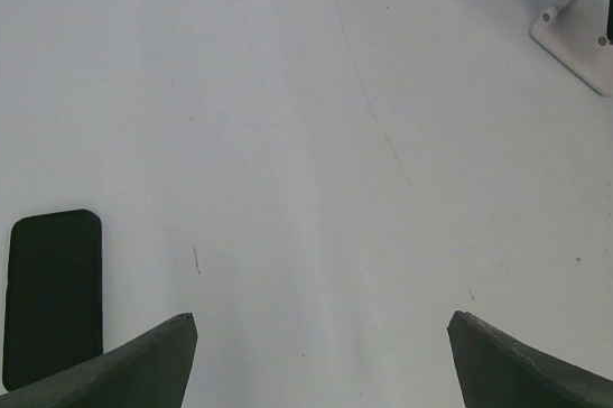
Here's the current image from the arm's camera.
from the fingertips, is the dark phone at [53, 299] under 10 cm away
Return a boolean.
False

